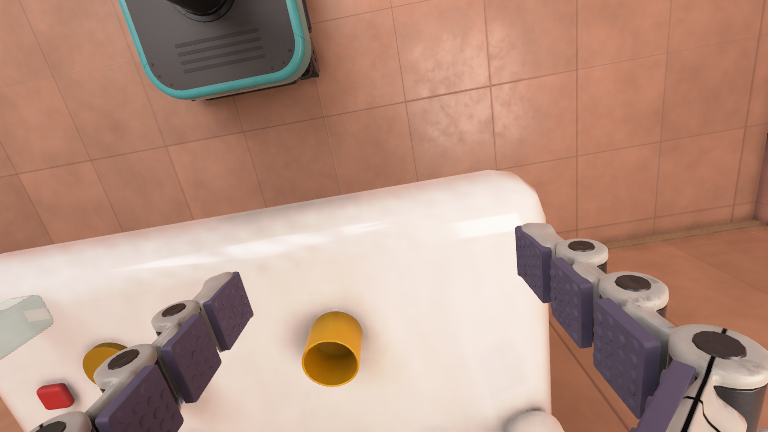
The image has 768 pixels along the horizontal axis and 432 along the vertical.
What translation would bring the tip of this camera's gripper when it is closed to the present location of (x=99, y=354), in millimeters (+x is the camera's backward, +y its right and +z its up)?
(-298, -365, -155)

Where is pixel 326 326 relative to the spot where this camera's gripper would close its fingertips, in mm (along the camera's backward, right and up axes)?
(-259, -65, -106)

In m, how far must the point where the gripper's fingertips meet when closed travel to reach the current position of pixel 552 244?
0.07

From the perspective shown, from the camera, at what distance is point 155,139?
1.27 meters

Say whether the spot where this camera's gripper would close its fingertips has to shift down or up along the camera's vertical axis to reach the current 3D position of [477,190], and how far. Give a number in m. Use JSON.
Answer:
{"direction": "up", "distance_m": 0.054}

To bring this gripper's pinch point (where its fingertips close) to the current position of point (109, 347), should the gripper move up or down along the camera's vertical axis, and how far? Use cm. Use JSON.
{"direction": "down", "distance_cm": 14.5}

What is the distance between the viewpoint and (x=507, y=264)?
0.41 metres

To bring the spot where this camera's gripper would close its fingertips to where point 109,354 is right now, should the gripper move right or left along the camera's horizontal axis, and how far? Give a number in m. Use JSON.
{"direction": "left", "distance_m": 0.352}

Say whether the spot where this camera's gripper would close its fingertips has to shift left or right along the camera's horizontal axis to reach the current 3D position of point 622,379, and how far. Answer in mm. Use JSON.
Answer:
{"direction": "right", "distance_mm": 60}

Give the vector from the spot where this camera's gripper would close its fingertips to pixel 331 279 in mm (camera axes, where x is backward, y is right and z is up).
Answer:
(-273, -62, -54)

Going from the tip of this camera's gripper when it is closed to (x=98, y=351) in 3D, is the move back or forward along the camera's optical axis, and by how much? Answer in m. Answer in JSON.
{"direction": "forward", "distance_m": 0.297}

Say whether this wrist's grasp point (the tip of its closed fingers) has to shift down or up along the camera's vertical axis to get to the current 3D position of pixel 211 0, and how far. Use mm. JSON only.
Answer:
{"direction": "up", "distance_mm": 566}

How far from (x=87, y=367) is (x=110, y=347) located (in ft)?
0.16

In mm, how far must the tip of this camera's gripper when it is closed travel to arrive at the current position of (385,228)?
260

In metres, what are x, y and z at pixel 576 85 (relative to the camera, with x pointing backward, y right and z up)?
(-1.208, 0.674, 0.457)

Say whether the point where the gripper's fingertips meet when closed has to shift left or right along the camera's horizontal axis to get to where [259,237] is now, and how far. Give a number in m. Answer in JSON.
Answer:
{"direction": "left", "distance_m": 0.150}

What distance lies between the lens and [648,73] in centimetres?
119.5

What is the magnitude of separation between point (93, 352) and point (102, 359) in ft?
0.05

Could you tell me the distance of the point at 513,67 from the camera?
1.19 meters

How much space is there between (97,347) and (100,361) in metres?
0.02
